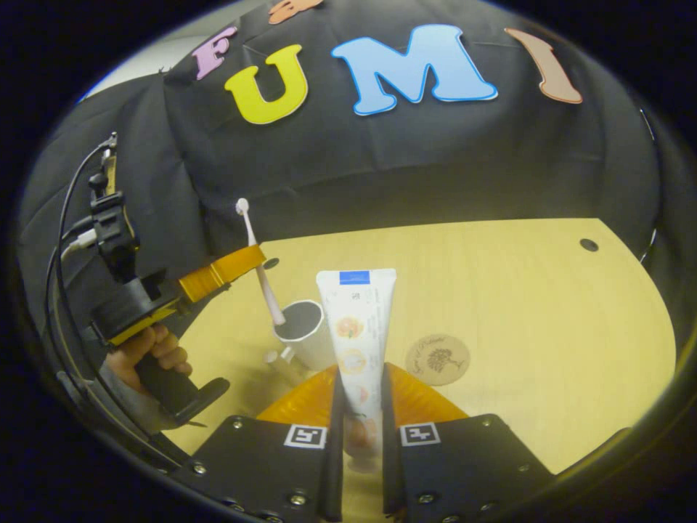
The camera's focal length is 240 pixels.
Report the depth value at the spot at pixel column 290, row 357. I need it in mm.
258 millimetres
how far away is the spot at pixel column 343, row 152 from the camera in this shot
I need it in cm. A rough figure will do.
57 centimetres
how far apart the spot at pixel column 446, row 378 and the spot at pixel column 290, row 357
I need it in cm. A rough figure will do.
20 centimetres
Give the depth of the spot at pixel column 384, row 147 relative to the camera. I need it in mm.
520 millimetres
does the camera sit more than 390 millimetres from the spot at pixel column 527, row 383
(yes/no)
no
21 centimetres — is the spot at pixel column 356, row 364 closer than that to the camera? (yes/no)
yes
